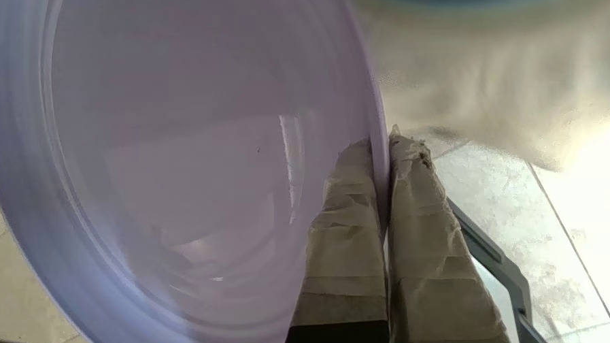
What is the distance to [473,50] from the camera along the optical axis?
158 millimetres

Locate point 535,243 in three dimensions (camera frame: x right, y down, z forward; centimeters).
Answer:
(34.2, 10.7, 61.8)

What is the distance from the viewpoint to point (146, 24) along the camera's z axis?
182 mm

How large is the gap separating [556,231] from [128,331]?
597mm

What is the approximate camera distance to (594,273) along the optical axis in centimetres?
58.8

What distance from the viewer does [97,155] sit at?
211 millimetres

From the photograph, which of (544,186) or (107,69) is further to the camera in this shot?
(544,186)

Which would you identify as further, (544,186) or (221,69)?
(544,186)

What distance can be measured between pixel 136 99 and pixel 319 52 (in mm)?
93

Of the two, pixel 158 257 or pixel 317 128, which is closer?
pixel 317 128

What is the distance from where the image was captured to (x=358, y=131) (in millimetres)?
144

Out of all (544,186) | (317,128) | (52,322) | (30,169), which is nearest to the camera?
(317,128)

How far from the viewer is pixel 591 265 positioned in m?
0.588

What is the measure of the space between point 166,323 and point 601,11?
0.210m

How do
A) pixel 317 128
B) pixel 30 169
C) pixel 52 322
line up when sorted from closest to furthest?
pixel 317 128
pixel 30 169
pixel 52 322

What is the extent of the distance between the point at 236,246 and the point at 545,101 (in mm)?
143

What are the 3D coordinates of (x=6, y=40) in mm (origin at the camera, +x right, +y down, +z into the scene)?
(-121, -53, 188)

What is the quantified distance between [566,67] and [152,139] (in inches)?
6.74

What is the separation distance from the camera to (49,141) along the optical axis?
21.0cm

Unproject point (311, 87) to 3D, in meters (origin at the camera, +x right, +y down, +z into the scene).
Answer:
(0.003, -0.030, 0.158)

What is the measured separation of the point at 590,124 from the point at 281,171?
0.439 feet

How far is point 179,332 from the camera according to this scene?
0.658 ft

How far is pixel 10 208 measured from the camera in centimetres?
20.6
